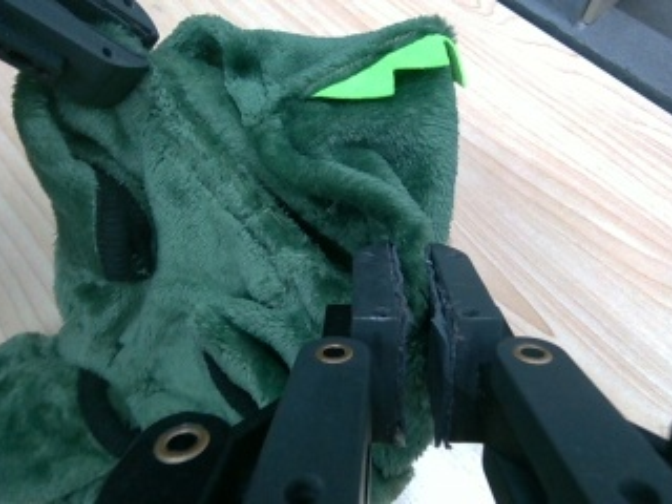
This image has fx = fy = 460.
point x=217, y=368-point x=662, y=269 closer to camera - point x=217, y=368
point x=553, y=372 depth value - 6.2 cm
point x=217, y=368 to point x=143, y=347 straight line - 3.7 cm
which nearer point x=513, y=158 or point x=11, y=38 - point x=11, y=38
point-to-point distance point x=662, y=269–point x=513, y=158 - 10.6 cm
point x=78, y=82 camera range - 13.4 cm
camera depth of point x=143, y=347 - 13.6 cm
